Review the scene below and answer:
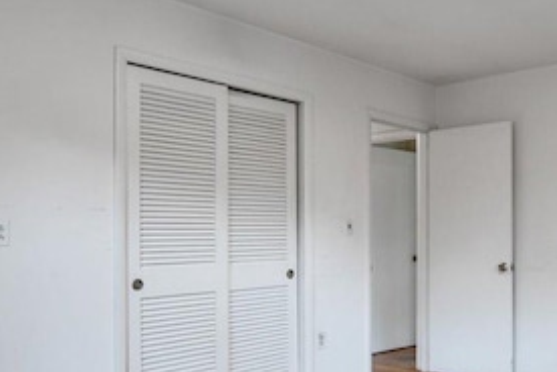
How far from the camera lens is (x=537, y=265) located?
4334 mm

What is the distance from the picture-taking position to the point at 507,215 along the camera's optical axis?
447 cm

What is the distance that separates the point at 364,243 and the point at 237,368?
51.9 inches

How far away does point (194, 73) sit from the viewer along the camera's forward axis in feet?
11.9

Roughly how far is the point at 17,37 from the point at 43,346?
1.41 meters

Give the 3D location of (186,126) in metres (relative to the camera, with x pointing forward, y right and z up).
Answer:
(3.61, -0.49, 0.32)

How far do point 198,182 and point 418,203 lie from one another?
2231mm

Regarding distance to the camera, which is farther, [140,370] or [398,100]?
[398,100]

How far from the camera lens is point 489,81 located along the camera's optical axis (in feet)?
15.7

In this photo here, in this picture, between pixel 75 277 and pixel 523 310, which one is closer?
pixel 75 277

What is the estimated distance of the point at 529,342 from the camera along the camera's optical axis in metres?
4.35

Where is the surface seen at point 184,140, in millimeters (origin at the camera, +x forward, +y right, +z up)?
(3596, -497, 244)

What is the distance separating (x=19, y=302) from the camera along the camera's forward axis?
9.67 feet

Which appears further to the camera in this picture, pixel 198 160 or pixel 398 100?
pixel 398 100

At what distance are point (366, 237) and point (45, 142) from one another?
2270 mm

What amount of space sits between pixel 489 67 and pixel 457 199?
1085 millimetres

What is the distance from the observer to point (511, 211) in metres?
4.46

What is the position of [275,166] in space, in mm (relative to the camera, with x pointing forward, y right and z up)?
(4051, 4, 117)

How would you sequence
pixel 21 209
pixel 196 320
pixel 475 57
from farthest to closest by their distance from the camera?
pixel 475 57 → pixel 196 320 → pixel 21 209

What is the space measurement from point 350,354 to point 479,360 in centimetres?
114

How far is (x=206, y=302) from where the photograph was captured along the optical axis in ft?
11.9

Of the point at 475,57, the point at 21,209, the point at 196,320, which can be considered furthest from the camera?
the point at 475,57

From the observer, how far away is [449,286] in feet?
15.8
